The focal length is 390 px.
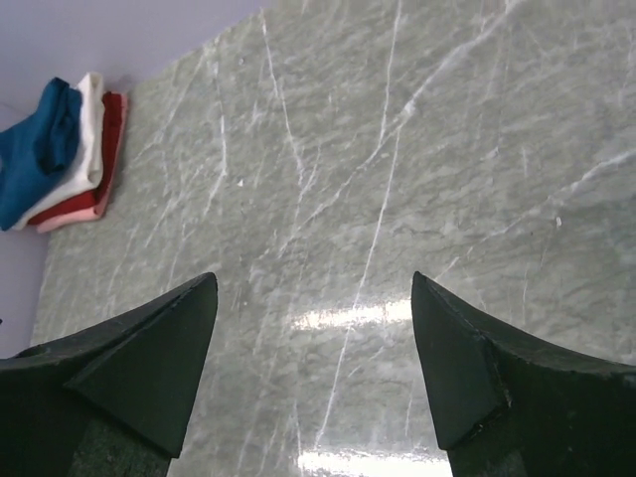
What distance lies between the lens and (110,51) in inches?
26.05

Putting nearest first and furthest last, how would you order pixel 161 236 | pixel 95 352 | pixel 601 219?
pixel 95 352 → pixel 601 219 → pixel 161 236

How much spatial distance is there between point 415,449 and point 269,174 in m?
0.339

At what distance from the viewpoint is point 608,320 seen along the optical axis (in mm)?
278

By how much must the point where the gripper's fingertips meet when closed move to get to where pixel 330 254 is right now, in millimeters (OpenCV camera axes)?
(10, 1, 266)

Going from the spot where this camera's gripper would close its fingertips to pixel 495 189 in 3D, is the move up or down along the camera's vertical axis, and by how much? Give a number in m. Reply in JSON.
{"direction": "up", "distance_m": 0.060}

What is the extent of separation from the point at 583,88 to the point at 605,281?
0.164 meters

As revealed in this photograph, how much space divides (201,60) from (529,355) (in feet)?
2.260

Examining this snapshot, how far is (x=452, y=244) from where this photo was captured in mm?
351

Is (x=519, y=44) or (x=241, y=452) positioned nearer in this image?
(x=519, y=44)

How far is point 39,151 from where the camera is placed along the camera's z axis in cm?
60.5

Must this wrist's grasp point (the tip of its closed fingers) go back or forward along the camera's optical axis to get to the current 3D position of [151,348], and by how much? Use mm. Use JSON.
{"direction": "back", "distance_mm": 54}

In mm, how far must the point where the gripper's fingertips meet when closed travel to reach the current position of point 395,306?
231

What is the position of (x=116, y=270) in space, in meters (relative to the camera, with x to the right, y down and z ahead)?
(-0.330, 0.054, 0.612)

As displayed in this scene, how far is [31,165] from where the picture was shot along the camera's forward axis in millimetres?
600

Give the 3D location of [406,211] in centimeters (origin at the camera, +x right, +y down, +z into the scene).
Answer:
(7.9, -2.5, 38.2)

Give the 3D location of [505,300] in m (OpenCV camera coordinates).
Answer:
(0.146, 0.052, 0.317)

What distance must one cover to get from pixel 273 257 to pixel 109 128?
455 mm

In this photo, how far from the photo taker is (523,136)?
0.342 meters

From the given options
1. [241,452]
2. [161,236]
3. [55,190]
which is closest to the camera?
[241,452]

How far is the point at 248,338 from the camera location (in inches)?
17.44

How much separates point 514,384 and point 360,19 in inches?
19.84

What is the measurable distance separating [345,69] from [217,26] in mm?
283

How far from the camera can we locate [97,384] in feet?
0.242

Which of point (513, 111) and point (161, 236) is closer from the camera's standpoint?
point (513, 111)

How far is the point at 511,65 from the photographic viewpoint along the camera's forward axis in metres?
0.364

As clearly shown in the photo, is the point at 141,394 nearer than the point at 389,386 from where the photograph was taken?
Yes
